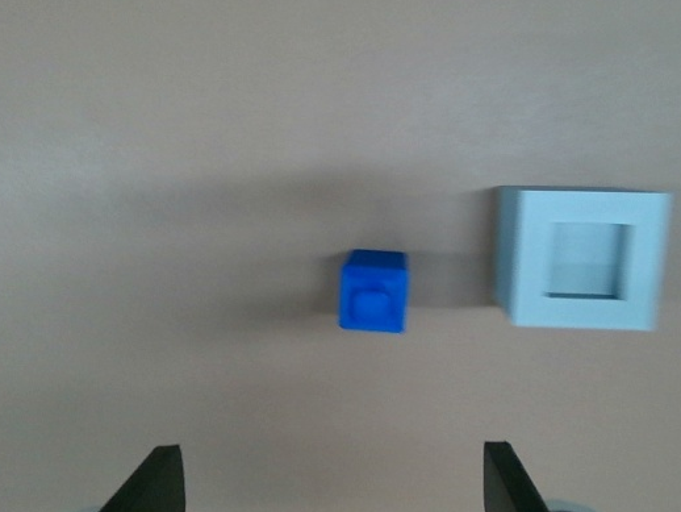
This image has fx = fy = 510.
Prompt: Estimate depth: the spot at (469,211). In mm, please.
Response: 400

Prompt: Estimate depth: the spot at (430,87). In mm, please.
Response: 389

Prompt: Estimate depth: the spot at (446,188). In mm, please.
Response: 400

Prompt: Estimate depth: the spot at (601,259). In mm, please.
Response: 328

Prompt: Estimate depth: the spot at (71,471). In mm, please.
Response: 485

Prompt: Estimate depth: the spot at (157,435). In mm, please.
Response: 468

